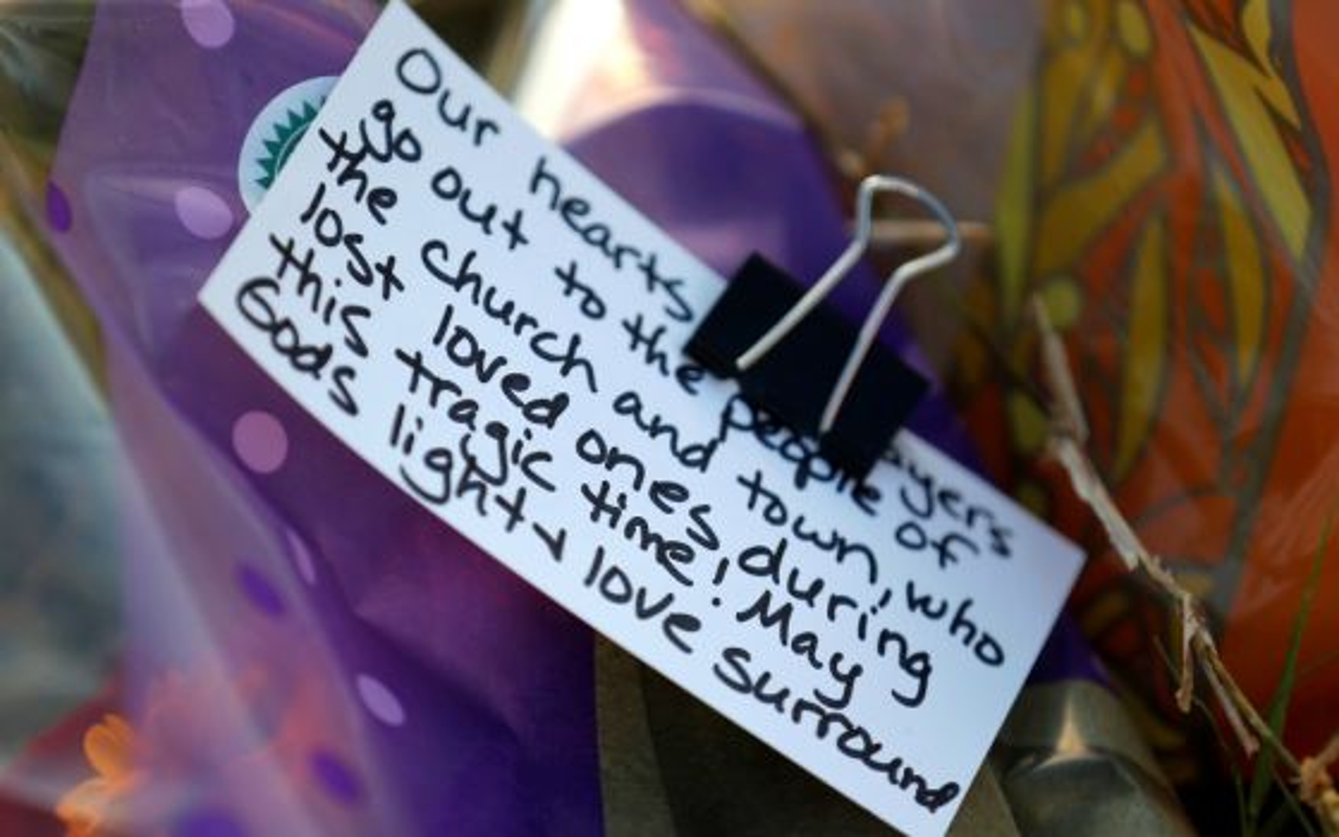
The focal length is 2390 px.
**Question:** Give an estimate of the distance between the black binder clip at (823, 345) and the green flower sticker at (278, 137). Report lengths in cm.
**Answer:** About 5.6 cm

**Question:** Any idea how wide the black binder clip is (cm)?
**Answer:** About 2.1 cm

